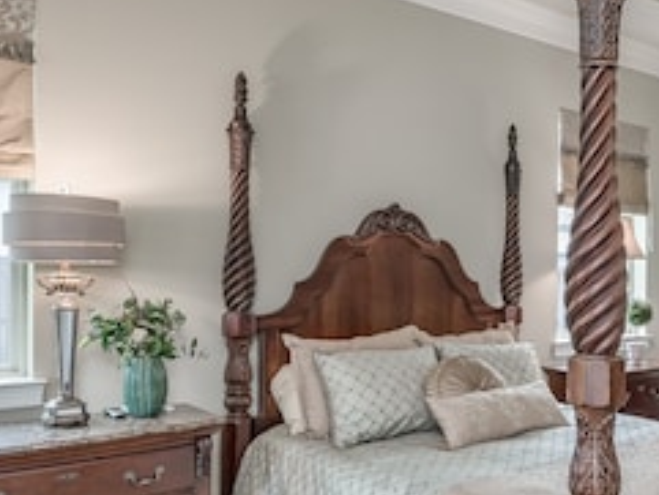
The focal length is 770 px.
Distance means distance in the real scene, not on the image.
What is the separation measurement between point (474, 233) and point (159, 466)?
2171mm

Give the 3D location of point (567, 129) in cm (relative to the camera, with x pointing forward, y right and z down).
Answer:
(468, 150, -74)

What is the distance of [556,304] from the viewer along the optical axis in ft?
15.2

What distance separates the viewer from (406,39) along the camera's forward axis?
412cm

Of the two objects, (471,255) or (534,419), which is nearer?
(534,419)

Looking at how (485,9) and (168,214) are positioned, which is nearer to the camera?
(168,214)

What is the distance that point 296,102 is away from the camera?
150 inches

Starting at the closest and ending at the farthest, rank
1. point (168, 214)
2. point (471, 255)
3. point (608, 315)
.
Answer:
point (608, 315) → point (168, 214) → point (471, 255)

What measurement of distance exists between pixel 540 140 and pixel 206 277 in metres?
2.20

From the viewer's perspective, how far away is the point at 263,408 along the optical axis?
11.8 feet

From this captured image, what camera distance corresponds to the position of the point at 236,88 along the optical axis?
360 centimetres

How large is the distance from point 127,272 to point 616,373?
2.33 metres

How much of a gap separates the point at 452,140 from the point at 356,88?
2.11 feet

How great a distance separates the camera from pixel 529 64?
14.9 ft

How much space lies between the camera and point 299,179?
3.81 metres

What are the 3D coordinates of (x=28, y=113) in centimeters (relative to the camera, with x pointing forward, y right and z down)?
(326, -107, -49)

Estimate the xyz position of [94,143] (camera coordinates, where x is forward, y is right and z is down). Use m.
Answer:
(3.38, -0.88, -0.40)

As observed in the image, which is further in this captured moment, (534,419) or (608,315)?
(534,419)

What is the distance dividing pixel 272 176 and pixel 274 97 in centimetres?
37

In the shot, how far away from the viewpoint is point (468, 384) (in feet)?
10.4

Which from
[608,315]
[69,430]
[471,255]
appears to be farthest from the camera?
[471,255]

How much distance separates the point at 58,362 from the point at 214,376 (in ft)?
2.26

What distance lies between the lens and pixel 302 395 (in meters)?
3.25
